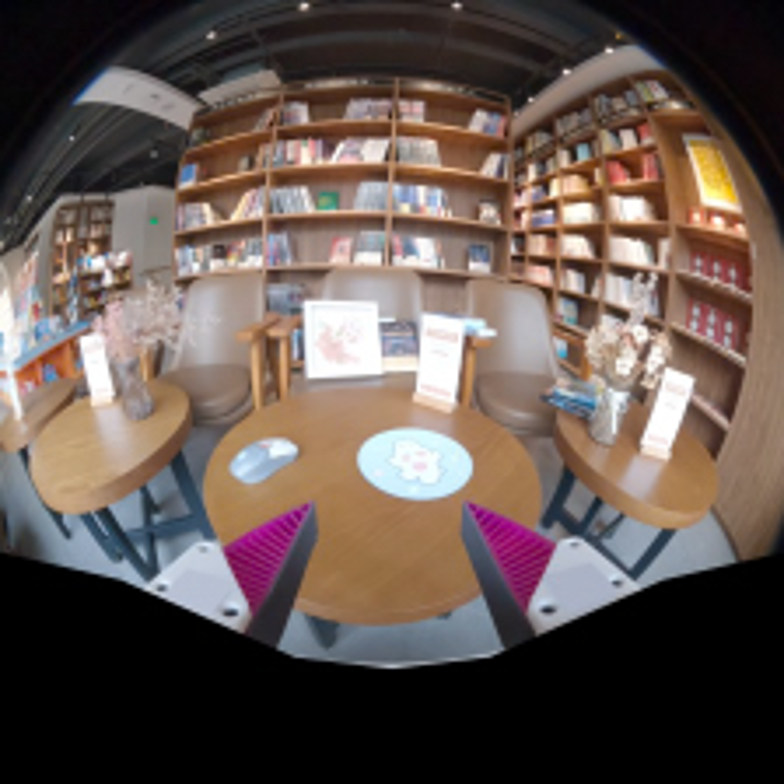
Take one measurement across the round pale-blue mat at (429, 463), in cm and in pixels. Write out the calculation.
True size ≈ 19.7 cm
Endpoints: (358, 463), (470, 463)
Size in the image = 470 - 358 = 112 px
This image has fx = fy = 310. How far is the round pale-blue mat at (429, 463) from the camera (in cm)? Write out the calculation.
Distance = focal length * true size / size in the image = 310 * 19.7 / 112 = 54.5 cm
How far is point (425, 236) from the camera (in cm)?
211.3
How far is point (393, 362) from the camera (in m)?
1.188
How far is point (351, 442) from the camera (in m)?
0.570
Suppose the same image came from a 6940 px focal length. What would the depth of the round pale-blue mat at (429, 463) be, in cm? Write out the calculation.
Distance = focal length * true size / size in the image = 6940 * 19.7 / 112 = 1220.7 cm
